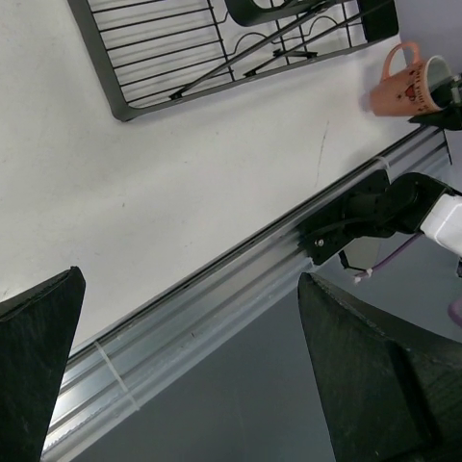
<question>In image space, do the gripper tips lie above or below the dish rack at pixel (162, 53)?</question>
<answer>In the photo, the gripper tips are below the dish rack at pixel (162, 53).</answer>
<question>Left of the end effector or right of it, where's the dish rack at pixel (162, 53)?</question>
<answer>It's left for the dish rack at pixel (162, 53).</answer>
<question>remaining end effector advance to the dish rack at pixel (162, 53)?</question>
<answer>I'd say 328 millimeters.</answer>
